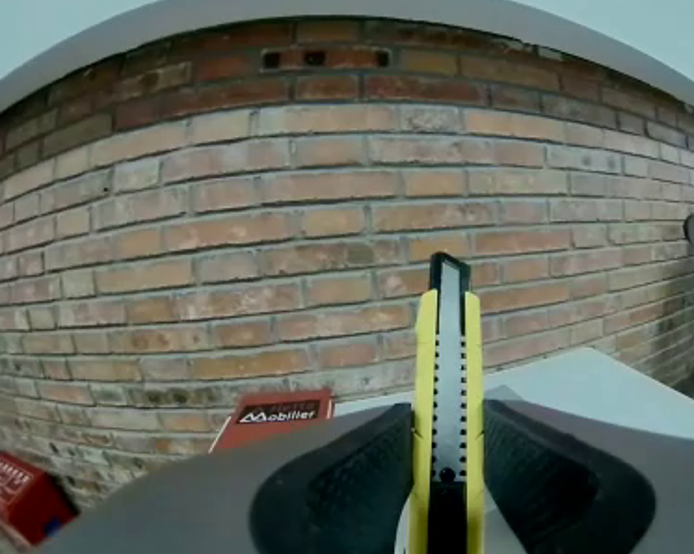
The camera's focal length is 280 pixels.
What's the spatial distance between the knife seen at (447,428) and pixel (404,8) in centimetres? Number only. 53.9
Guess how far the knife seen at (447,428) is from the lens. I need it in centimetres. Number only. 9.4
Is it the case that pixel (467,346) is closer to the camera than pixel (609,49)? yes
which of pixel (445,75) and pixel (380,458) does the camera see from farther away pixel (445,75)
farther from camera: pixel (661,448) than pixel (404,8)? no
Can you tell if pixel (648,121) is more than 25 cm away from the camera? yes
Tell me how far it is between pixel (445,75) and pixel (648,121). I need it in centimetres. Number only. 58.2
